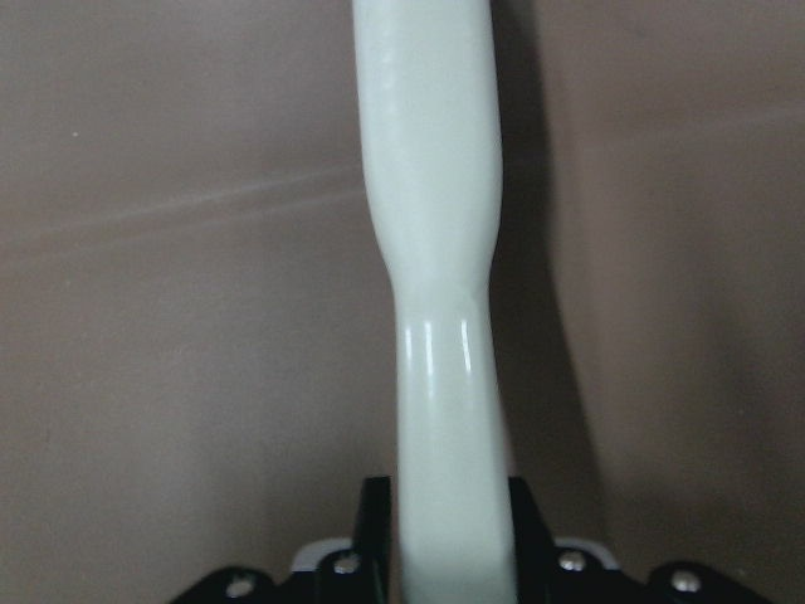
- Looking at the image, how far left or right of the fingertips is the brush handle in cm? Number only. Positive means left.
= 0.7
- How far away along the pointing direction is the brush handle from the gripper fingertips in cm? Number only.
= 1.3
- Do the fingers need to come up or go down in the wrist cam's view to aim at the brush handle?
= up
